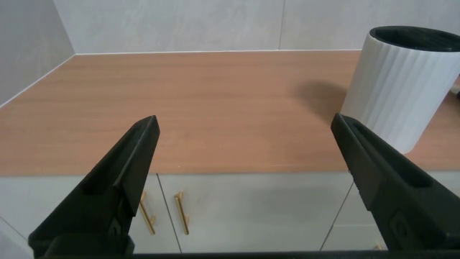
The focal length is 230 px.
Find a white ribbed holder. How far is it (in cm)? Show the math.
Pixel: (402, 86)
Edge pixels: (361, 51), (441, 101)
Span in the image = √((441 - 361)² + (101 - 51)²) = 94 px
Physical span ≈ 15.3 cm
Depth = focal length × physical span / span in the image = 230 × 15.3 / 94 = 37.4 cm
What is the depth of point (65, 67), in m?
0.812
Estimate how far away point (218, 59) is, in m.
0.845
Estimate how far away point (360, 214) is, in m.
0.568
